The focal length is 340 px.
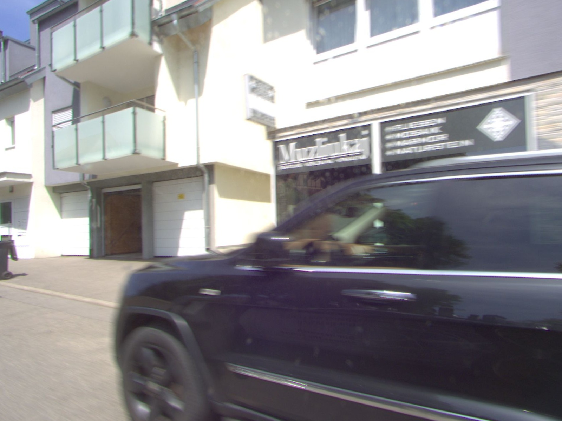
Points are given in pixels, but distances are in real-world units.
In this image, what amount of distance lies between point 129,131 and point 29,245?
7488 mm

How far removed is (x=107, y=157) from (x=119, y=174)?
6.54 feet

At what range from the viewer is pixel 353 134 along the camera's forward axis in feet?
20.5

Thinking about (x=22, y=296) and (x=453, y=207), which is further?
(x=22, y=296)

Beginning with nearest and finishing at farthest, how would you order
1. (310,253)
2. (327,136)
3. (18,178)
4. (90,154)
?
(310,253) < (327,136) < (90,154) < (18,178)

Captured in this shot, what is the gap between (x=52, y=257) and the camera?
12.6 m

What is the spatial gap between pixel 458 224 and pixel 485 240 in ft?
0.47

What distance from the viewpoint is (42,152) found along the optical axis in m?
13.1

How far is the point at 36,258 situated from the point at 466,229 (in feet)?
46.9

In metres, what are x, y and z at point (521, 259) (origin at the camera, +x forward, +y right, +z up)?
(2.54, 1.84, -0.36)

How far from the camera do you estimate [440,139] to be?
5.36 meters

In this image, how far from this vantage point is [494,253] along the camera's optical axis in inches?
103

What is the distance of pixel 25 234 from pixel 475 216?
15.4 metres

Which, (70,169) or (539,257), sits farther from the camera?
(70,169)

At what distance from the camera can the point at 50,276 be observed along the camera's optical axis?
8.64 m

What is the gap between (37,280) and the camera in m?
8.26

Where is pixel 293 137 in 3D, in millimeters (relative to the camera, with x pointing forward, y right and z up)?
(6940, 270, 1408)

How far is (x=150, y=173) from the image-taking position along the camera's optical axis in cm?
1076

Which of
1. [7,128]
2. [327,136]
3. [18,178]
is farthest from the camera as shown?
[7,128]

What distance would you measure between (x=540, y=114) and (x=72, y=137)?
35.6 ft

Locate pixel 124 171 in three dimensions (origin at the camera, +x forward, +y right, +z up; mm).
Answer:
(10950, -4797, 1146)

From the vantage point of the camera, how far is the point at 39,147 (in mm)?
13006
